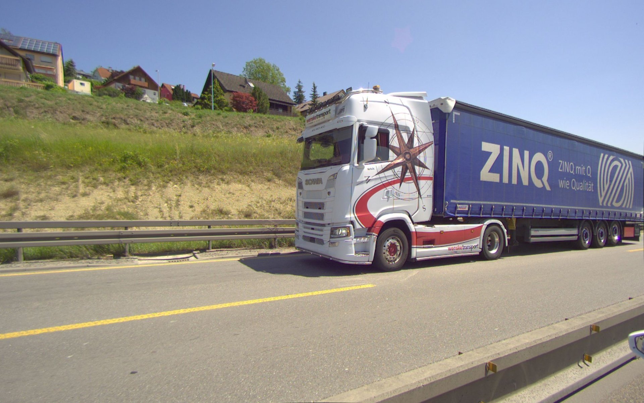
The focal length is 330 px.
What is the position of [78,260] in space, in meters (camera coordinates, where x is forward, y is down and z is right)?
(7.27, 1.20, -5.42)

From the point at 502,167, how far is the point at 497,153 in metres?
0.47

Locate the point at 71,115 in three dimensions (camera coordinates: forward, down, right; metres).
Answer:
(27.72, -7.15, -21.19)

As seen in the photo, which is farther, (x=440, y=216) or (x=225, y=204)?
(x=225, y=204)

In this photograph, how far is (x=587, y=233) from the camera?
1276 centimetres

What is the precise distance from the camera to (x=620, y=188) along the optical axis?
45.8 feet

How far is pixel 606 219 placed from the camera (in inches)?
537

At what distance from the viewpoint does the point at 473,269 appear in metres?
7.49

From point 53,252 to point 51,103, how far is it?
27.4 meters

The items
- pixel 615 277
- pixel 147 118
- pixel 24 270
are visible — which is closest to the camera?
pixel 24 270

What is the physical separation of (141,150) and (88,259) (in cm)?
857

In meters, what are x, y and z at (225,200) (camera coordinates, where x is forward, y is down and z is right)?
(14.21, -0.15, -4.26)

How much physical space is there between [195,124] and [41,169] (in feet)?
69.6

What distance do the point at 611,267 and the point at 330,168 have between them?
731 centimetres

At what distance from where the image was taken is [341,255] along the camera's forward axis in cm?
898

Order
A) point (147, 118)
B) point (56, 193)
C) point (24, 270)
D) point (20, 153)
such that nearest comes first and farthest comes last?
1. point (24, 270)
2. point (56, 193)
3. point (20, 153)
4. point (147, 118)

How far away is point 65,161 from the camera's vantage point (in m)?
12.8

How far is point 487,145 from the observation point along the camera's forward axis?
907 centimetres

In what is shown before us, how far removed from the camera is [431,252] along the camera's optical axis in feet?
26.4

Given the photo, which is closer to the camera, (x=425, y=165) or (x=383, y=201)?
(x=383, y=201)

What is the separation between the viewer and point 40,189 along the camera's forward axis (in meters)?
11.4

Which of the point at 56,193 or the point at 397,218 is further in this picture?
the point at 56,193

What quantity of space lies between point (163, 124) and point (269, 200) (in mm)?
21064
